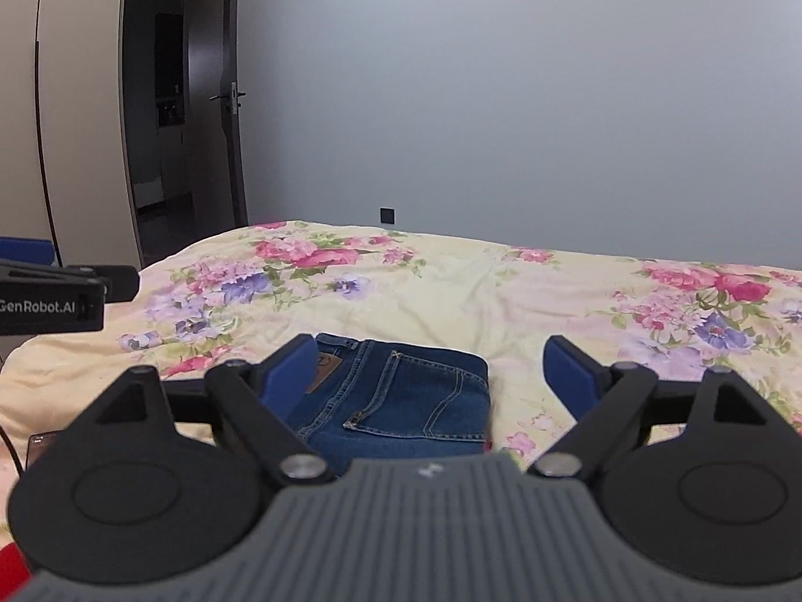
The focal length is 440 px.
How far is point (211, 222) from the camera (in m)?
2.582
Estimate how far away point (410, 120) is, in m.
2.205
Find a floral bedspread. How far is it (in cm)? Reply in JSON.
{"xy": [615, 312], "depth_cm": 66.4}
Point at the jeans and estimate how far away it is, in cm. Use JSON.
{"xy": [393, 399], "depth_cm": 47.0}
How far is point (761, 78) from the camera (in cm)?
144.9
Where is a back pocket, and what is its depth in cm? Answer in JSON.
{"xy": [422, 399], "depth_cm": 47.2}
